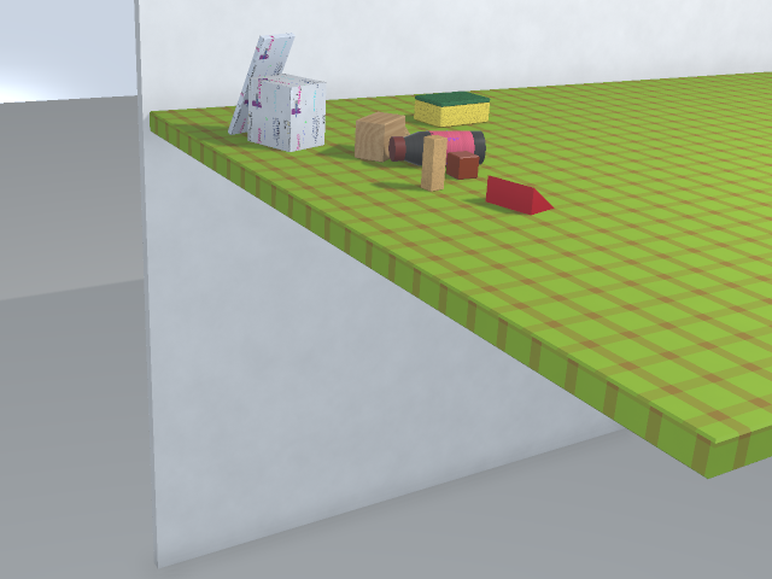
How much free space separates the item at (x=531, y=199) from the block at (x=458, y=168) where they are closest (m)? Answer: Roughly 0.073 m
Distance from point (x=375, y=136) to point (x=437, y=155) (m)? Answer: Roughly 0.140 m
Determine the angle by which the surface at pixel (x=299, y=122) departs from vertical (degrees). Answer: Roughly 0 deg
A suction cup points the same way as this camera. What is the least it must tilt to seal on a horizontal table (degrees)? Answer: Roughly 69 deg
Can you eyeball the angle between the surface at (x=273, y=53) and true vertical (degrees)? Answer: Roughly 24 deg
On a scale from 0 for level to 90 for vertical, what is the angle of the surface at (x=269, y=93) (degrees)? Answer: Roughly 90 deg
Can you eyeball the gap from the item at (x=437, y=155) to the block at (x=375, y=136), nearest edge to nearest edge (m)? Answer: Roughly 0.111 m
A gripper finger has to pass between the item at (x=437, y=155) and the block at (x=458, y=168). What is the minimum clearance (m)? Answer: Roughly 0.043 m
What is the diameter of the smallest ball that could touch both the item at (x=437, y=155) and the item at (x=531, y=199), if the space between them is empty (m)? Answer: Roughly 0.060 m
